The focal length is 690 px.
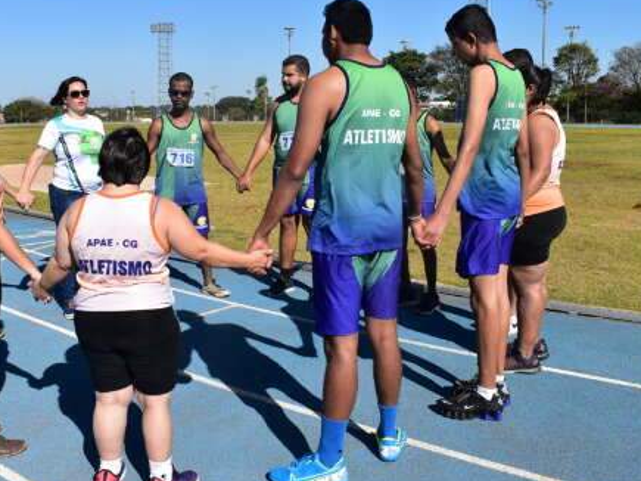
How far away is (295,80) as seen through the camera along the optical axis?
20.1 feet

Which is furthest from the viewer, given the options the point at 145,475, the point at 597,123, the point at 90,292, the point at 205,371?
the point at 597,123

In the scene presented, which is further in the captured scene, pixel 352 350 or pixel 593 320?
pixel 593 320

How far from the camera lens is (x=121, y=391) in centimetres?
306

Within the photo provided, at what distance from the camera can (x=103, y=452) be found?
10.4 feet

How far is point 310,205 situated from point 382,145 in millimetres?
3364

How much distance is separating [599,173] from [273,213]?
753 inches

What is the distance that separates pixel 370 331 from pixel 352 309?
235 millimetres

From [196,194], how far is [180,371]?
7.18ft

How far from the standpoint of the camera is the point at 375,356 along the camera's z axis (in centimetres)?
348

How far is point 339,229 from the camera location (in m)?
3.17

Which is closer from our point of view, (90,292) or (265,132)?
(90,292)

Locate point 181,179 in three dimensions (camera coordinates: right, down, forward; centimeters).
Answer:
(-131, -58, 647)

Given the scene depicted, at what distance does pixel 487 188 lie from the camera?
3.97 m

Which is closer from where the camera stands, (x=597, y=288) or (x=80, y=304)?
(x=80, y=304)

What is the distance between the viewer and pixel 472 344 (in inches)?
217

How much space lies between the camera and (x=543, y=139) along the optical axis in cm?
428

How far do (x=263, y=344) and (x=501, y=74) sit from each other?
2.81m

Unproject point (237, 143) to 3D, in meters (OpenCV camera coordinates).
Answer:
(-4.54, -5.31, 37.85)

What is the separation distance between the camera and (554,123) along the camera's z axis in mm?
4399

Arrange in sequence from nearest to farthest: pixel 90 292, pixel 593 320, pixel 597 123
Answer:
1. pixel 90 292
2. pixel 593 320
3. pixel 597 123

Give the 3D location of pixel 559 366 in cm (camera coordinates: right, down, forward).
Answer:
(167, 88, 500)

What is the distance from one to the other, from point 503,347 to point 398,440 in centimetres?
95
